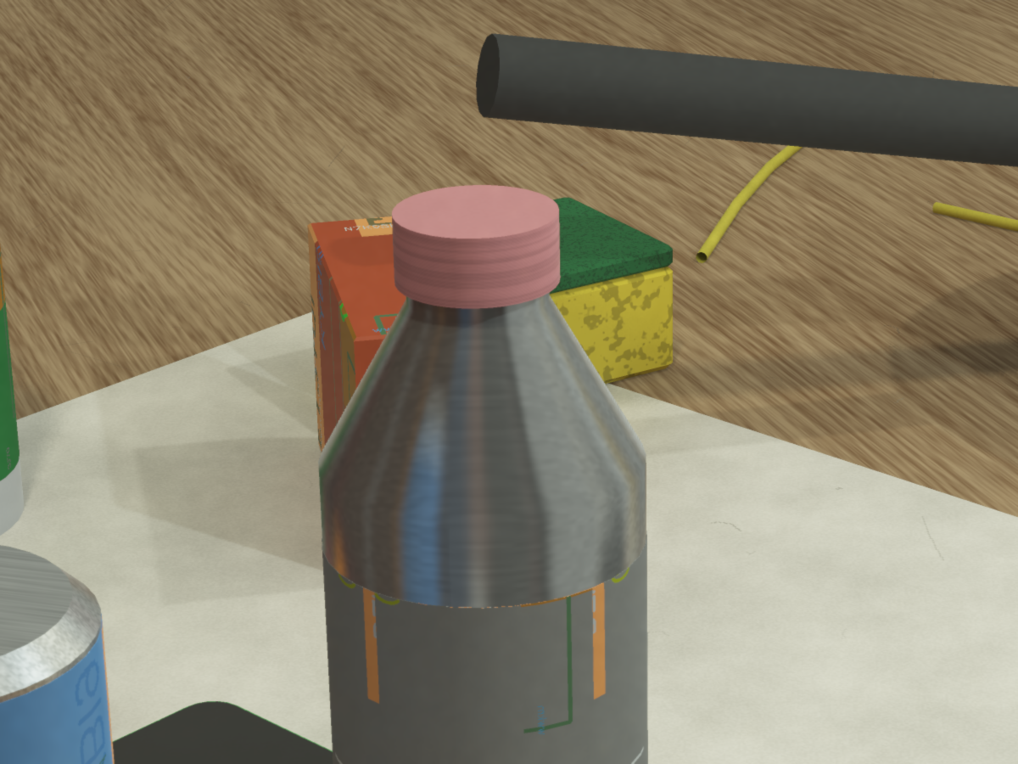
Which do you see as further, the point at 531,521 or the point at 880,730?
the point at 880,730

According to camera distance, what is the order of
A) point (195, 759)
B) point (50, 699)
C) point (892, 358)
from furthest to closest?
point (892, 358), point (195, 759), point (50, 699)

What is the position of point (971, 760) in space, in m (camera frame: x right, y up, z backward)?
(0.104, -0.085, -0.651)

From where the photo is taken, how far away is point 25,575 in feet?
1.445

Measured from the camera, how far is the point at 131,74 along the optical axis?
1190 mm

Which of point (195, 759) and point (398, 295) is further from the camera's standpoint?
point (398, 295)

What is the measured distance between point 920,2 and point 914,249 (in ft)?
1.071

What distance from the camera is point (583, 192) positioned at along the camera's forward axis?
103.4 centimetres

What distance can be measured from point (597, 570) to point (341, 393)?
0.795 ft

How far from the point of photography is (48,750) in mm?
422

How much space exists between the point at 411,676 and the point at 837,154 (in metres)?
0.579

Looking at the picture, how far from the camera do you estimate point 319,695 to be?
686 mm

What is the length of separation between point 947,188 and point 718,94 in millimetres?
282

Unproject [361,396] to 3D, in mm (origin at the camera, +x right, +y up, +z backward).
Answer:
(-27, -3, -528)

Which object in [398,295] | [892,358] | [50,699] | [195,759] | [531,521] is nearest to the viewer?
[50,699]

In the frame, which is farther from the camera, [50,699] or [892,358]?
[892,358]

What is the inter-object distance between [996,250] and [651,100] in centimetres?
24.2

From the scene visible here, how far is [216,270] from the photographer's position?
0.966 m

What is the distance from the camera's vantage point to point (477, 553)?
0.511 m

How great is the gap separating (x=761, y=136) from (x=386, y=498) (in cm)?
29.0

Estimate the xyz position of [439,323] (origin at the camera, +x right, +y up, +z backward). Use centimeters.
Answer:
(-1.2, 1.0, -51.6)

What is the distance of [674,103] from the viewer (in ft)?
2.505

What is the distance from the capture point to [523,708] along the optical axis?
0.524 m
